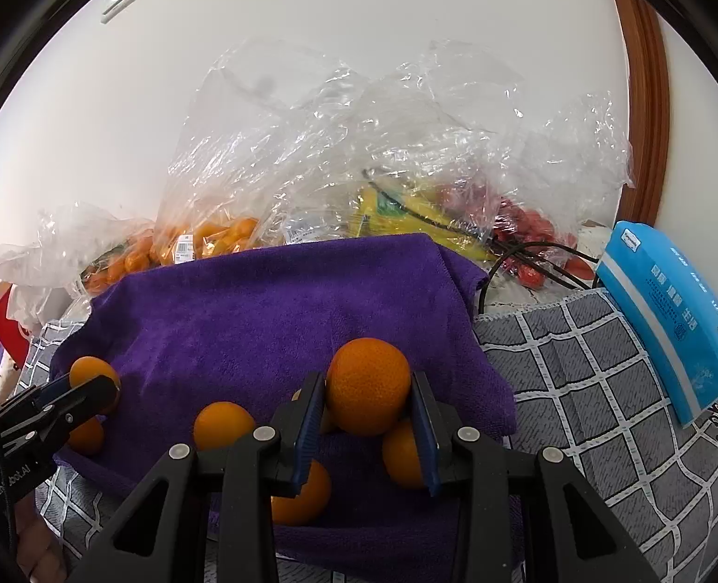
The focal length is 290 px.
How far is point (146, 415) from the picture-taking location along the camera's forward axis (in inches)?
5.81

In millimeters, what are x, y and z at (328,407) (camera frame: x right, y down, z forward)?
(-12, 46, 109)

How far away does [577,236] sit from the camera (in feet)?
0.743

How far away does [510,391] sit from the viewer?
0.103 m

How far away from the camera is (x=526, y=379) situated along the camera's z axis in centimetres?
14.5

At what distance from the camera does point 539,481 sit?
52mm

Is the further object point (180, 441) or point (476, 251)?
point (476, 251)

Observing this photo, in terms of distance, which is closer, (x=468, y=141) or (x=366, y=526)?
(x=366, y=526)

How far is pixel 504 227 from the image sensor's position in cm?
22.1

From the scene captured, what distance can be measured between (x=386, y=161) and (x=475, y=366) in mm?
197

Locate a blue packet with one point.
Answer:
(673, 316)

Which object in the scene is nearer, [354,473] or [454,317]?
[354,473]

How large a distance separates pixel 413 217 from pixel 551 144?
0.742 ft

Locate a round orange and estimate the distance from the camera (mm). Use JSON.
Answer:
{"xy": [369, 386], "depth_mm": 102}

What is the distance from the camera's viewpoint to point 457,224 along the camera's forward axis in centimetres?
23.1

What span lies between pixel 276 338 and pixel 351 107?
231 millimetres

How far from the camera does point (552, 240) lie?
21.7cm

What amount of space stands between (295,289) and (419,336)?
113 millimetres

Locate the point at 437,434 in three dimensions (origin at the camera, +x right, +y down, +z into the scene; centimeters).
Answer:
(2.3, 4.1, 7.4)
